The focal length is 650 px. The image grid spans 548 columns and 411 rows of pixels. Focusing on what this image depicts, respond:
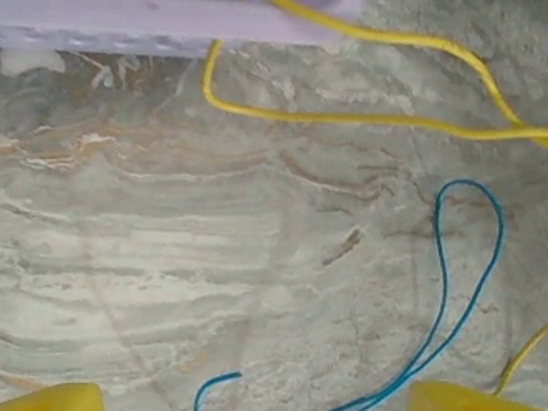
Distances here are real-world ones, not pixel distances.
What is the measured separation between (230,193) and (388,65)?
100mm

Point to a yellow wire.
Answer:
(404, 38)

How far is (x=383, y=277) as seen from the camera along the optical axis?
29.2cm

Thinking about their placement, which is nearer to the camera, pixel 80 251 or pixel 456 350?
pixel 80 251

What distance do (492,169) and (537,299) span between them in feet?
0.234

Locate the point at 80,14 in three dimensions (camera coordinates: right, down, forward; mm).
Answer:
(-46, -45, 149)

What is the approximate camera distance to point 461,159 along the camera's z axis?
318 millimetres

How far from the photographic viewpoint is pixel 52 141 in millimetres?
223

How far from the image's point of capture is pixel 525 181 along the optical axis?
13.36 inches

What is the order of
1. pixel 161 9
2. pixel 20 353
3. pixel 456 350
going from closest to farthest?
1. pixel 161 9
2. pixel 20 353
3. pixel 456 350

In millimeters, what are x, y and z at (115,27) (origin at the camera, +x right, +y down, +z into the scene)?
(-39, -43, 154)

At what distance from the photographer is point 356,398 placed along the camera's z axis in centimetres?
28.2

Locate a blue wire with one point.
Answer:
(441, 323)

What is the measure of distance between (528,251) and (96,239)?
0.726ft

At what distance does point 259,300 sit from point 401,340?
0.075 meters

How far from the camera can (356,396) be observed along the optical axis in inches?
11.12

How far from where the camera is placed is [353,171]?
0.286m

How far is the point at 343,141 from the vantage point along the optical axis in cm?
28.4

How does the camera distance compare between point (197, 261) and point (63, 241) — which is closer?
point (63, 241)
